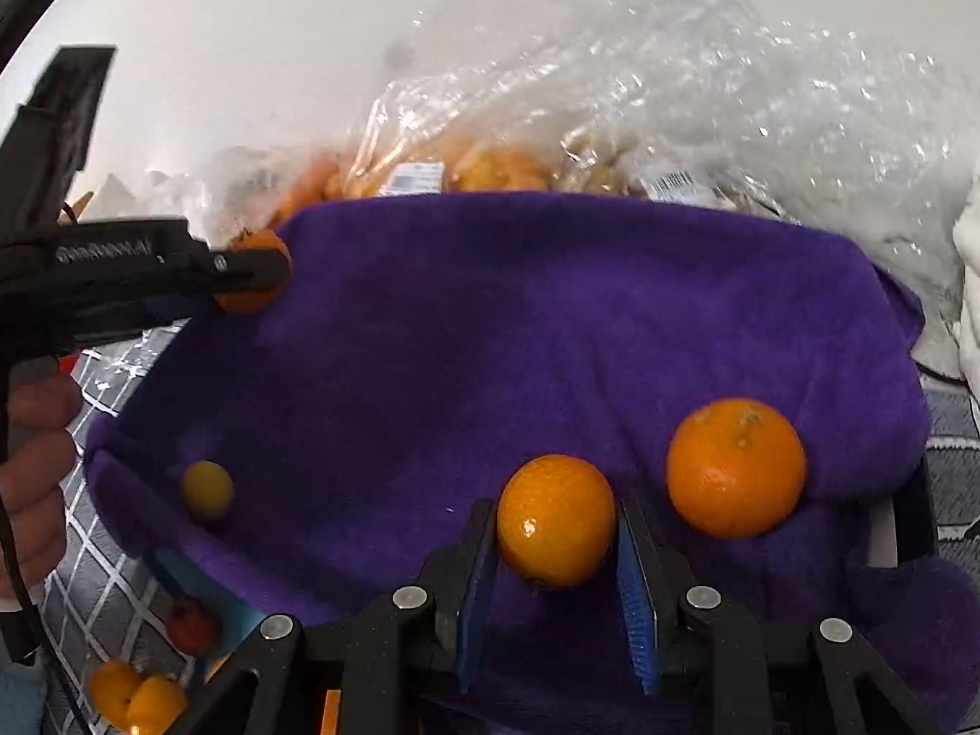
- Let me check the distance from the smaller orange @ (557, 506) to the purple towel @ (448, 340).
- Approx. 11.3 cm.
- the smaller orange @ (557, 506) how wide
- Approx. 2.9 cm.
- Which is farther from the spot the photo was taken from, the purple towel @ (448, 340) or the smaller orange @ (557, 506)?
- The purple towel.
